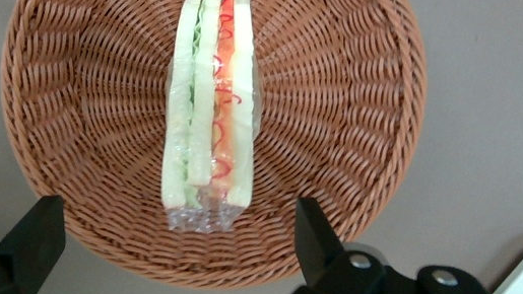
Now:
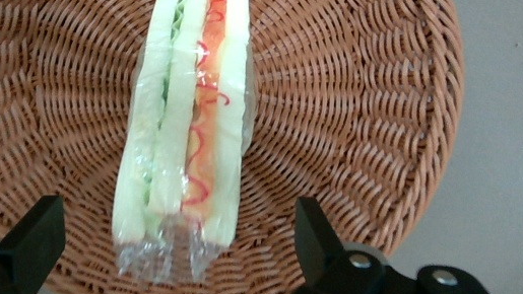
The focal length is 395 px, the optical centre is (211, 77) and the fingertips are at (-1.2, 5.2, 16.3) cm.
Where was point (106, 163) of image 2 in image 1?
[142, 156]
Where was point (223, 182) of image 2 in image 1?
[241, 161]
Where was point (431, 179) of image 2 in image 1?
[405, 153]
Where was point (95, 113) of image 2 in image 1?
[131, 115]
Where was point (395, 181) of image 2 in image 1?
[378, 157]
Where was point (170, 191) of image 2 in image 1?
[203, 169]
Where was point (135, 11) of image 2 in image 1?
[160, 31]
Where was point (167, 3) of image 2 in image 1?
[187, 25]
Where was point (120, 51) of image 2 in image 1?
[149, 64]
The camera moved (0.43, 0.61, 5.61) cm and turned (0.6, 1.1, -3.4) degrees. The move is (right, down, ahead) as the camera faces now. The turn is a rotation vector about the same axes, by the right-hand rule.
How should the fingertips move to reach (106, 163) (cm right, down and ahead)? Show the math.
Match in image 1: (142, 156)
Lens distortion: small
Without the rotation = (142, 156) rotated by (-0.6, -1.1, 3.4) degrees = (129, 156)
Disparity in x = 129 − 106 = 23 px
Pixels from centre = 129 − 211 = -82 px
Depth = (focal length × move right − pixels from centre × move ahead) ÷ disparity = (395 × 0.43 − (-82) × 5.61) ÷ 23 = (169.85 − (-460.02)) ÷ 23 = 629.87 ÷ 23 = 27.4 cm
Right of the camera = (x − centre x) × depth ÷ focal length = (106 − 211) × 27.4 ÷ 395 = -7.3 cm
Down from the camera = (y − centre y) × depth ÷ focal length = (163 − 77) × 27.4 ÷ 395 = 6.0 cm
From the fingertips = (right, down, depth) − fingertips = (-7.3, 6.0, 27.4) − (-1.2, 5.2, 16.3) = (-6.1, 0.8, 11.1) cm
Between the fingers? no
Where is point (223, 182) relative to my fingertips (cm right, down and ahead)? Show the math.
Match in image 1: (241, 161)
Lens distortion: small, but there's too little parallax to triangulate reliably
Depth ≈ 15.8 cm
Right of the camera = (x − centre x) × depth ÷ focal length = (223 − 211) × 15.8 ÷ 395 = 0.5 cm
Down from the camera = (y − centre y) × depth ÷ focal length = (182 − 77) × 15.8 ÷ 395 = 4.2 cm
From the fingertips = (right, down, depth) − fingertips = (0.5, 4.2, 15.8) − (-1.2, 5.2, 16.3) = (1.7, -1.0, -0.5) cm
Between the fingers? maybe
